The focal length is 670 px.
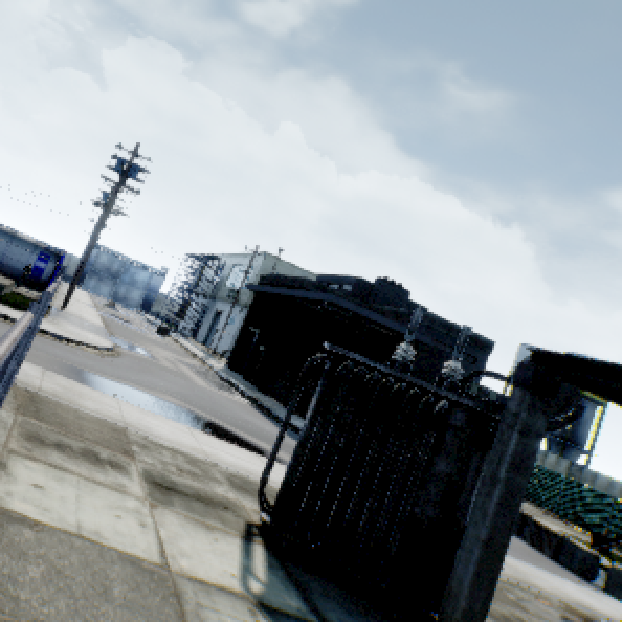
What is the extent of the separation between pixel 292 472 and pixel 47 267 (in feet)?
115

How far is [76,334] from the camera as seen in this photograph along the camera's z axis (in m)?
26.2

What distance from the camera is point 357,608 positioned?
939cm

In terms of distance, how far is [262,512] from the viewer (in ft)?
35.3

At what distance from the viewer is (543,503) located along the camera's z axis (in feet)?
149

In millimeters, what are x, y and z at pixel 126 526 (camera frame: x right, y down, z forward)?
(-2216, 2445, 8144)

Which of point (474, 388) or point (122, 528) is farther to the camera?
point (474, 388)

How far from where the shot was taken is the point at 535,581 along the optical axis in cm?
1792

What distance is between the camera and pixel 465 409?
10.2 meters

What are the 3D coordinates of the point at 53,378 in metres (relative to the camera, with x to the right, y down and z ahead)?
(-5.89, 1.46, 14.93)

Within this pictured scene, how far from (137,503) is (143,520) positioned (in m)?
0.57

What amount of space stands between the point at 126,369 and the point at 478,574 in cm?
1829

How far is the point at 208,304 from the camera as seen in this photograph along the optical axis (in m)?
73.7

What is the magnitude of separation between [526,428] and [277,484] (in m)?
7.97

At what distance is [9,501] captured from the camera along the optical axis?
281 inches

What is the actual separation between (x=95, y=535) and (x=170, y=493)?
118 inches

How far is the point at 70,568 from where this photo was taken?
6382mm

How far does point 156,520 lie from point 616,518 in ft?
121

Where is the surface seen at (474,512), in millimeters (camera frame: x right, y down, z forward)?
(1640, 2032, 8002)
